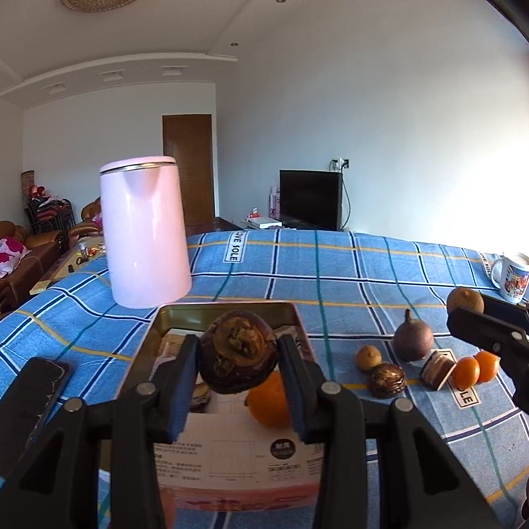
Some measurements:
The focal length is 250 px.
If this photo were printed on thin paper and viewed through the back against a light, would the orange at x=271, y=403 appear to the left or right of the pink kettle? Left
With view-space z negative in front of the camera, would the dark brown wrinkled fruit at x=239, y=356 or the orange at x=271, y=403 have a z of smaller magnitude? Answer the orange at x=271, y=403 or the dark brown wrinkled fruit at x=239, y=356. The dark brown wrinkled fruit
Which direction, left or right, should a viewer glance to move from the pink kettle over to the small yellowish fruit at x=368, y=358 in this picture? Right
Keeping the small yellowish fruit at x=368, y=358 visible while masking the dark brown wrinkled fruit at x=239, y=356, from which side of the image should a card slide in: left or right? Left
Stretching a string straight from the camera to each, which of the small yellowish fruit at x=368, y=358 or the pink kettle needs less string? The small yellowish fruit
